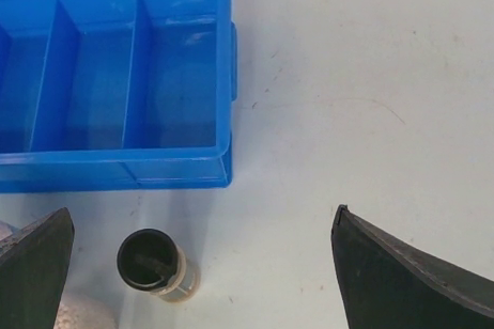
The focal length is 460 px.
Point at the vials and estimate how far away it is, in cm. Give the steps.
Location: (152, 263)
Edges: (148, 293), (170, 236)
Apparent size = √((170 − 148)² + (293 − 236)²) = 61 px
True size ≈ 3.9 cm
Depth = focal length × true size / apparent size = 460 × 3.9 / 61 = 29.4 cm
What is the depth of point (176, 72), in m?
0.47
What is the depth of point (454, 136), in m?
0.41
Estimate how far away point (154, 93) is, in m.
0.47
